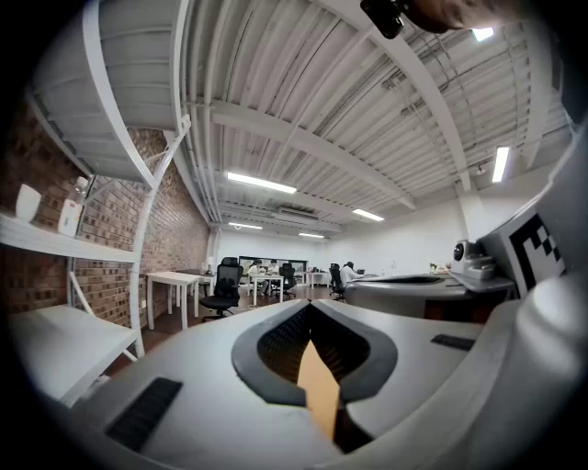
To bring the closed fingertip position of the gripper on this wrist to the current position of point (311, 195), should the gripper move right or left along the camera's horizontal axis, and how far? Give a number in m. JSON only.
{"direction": "right", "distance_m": 0.245}

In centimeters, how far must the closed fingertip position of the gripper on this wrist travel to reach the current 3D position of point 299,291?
473.6

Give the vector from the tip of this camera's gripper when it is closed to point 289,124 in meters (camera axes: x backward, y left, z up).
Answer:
(-1.413, 0.164, 1.469)

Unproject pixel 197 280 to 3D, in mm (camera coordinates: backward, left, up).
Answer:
(-1839, 1646, -747)

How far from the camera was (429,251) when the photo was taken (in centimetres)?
278.8

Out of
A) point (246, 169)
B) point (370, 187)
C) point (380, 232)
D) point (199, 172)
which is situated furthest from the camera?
point (380, 232)

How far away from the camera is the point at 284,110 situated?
1378mm

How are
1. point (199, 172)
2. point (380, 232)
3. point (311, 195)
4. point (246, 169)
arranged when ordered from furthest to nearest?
point (380, 232)
point (311, 195)
point (246, 169)
point (199, 172)

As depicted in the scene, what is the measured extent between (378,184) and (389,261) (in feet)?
7.96

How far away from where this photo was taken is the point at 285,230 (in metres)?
4.66

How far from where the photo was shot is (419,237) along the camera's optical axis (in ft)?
10.05

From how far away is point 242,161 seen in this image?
2235mm

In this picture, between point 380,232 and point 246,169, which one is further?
point 380,232

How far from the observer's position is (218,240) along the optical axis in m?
3.98

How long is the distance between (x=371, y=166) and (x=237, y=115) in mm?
2306

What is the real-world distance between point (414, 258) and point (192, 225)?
5.56 meters

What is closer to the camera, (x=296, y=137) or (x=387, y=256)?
(x=296, y=137)

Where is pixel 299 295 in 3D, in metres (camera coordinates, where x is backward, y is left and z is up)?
(-4.006, 0.086, -1.879)

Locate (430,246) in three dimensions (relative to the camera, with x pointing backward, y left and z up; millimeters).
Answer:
(-2786, -3274, -334)

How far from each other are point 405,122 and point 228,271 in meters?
3.46

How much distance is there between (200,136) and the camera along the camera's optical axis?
1.54 metres

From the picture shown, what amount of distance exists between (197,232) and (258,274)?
6.367 feet

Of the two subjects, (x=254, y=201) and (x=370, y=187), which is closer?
(x=370, y=187)

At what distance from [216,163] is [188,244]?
1.84 metres

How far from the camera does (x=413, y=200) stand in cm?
318.5

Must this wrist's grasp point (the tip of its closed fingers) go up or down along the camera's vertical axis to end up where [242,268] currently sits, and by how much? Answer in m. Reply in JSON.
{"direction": "down", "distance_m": 0.526}

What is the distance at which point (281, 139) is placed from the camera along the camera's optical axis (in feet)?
5.06
